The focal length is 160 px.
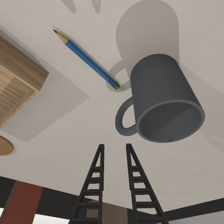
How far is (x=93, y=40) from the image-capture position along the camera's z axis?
0.189 metres

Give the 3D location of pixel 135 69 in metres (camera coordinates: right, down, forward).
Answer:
(0.030, -0.053, 0.203)

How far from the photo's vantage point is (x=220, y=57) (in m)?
0.202

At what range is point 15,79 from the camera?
0.224 m

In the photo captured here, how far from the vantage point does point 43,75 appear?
8.22 inches

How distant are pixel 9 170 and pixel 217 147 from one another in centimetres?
52.3

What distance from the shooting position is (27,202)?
1.845 metres

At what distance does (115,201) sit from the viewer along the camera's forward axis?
62.9 cm

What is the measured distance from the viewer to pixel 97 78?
0.226 metres

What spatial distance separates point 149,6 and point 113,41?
0.166 ft

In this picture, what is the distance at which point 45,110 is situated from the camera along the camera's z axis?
0.891 ft

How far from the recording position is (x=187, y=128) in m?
0.179

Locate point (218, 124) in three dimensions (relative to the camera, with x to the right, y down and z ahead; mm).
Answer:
(193, 22, 293)

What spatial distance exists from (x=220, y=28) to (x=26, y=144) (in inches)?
15.06

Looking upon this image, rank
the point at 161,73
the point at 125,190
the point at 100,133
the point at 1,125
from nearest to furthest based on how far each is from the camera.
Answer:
the point at 161,73, the point at 1,125, the point at 100,133, the point at 125,190

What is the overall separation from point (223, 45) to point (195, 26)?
0.044 metres

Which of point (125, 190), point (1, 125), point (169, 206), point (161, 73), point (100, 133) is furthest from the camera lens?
point (169, 206)

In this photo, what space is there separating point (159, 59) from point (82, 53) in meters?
0.091

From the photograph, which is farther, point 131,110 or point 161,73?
point 131,110

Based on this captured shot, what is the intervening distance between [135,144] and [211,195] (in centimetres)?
43.2

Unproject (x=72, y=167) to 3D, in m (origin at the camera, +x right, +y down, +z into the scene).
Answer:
(-0.102, 0.143, 0.421)

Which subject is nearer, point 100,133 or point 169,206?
point 100,133
